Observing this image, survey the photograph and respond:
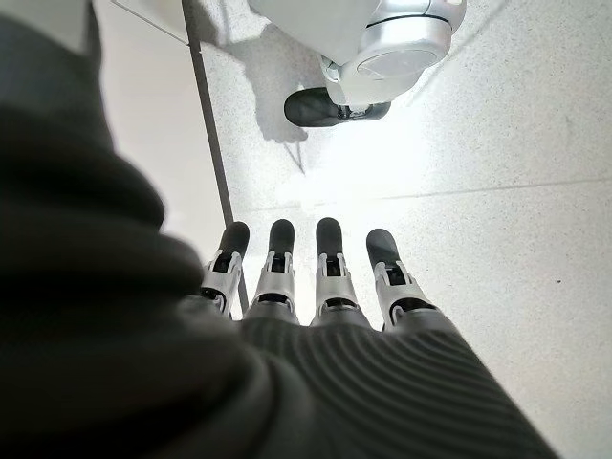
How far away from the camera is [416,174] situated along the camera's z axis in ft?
1.740

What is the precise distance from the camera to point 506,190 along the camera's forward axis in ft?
1.684

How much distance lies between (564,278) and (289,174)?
1.874ft

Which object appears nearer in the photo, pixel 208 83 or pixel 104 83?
pixel 104 83

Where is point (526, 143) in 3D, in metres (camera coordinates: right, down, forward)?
(0.422, -0.150, 0.485)

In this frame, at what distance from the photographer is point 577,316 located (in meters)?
0.555

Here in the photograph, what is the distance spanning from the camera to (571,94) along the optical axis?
0.451m

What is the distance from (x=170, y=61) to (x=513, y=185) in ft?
1.978

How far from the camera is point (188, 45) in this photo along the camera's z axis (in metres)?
0.473

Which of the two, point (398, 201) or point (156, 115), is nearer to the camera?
point (156, 115)

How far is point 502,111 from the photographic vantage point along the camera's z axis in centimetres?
47.7

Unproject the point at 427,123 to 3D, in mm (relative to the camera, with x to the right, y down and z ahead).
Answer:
(259, -190, 502)

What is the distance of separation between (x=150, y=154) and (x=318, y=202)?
0.334 m

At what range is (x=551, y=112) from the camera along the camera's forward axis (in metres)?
0.464

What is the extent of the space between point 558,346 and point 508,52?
58.3 cm

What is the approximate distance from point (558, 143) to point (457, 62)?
0.735 ft

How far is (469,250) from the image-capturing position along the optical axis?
55.7cm

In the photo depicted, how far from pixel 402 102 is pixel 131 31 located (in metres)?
0.420

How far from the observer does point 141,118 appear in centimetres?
32.4

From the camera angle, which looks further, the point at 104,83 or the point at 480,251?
the point at 480,251

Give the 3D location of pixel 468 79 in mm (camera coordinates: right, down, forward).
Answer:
(311, -252, 471)
